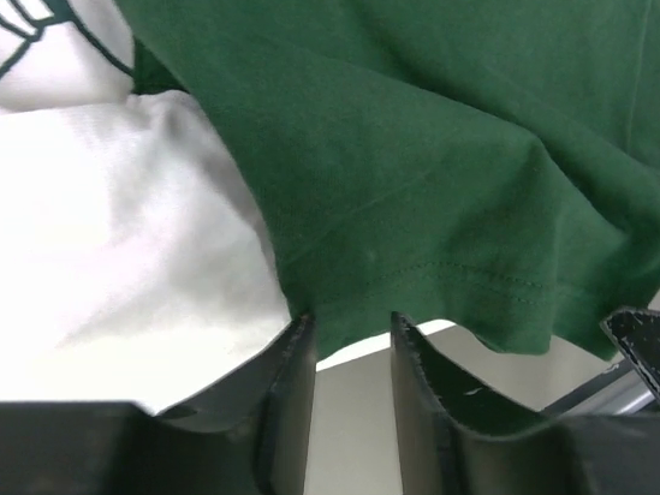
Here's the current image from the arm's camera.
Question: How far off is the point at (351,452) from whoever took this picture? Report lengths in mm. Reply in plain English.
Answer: 195 millimeters.

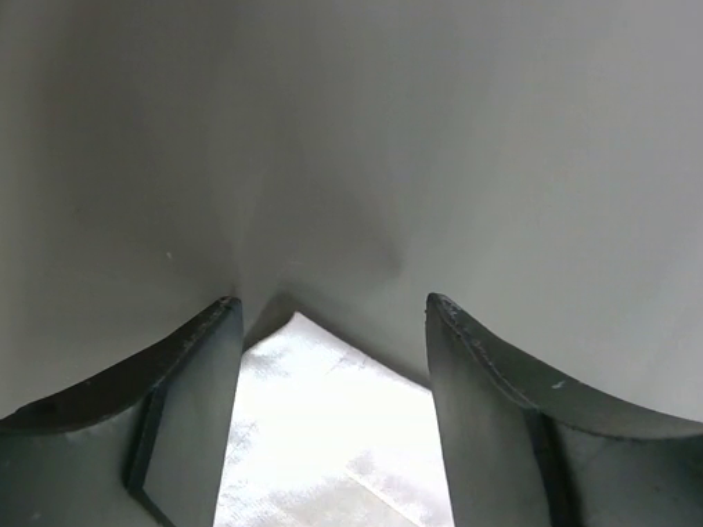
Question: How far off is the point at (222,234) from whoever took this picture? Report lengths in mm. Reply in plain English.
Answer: 142 millimeters.

